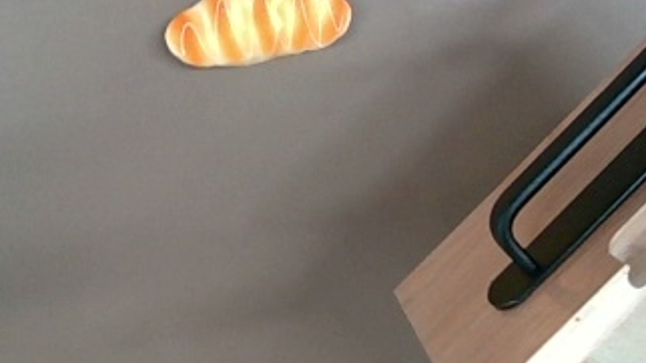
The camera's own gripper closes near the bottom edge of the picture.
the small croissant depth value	57.4 cm
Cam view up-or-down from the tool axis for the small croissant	Up
